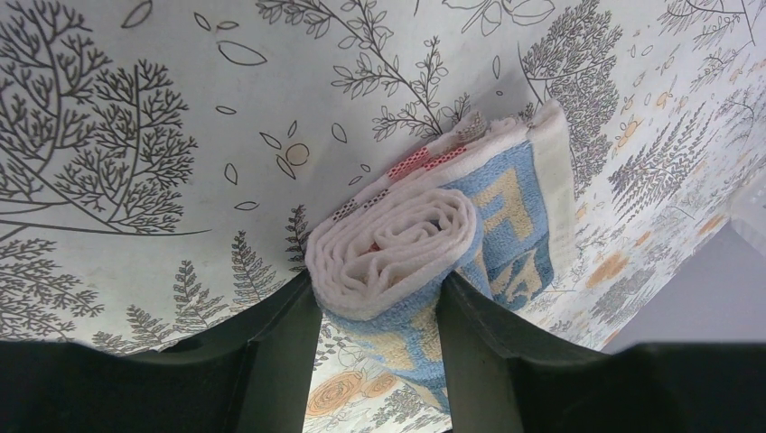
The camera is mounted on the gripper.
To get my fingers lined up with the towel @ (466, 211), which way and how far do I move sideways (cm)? Right: 2.9 centimetres.
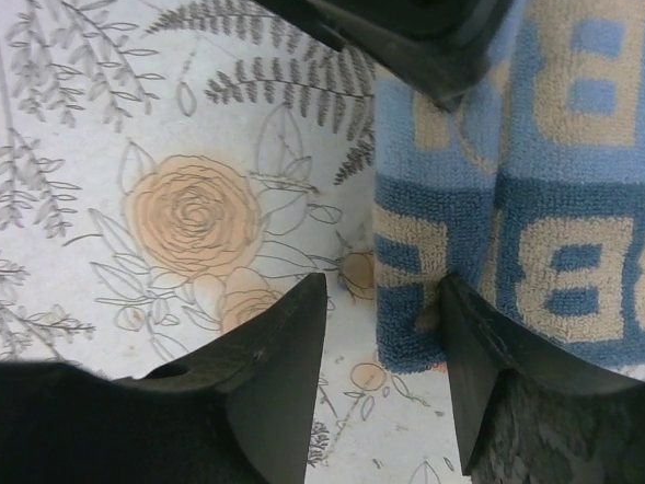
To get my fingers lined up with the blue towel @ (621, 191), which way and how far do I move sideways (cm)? Right: 7.2 centimetres.
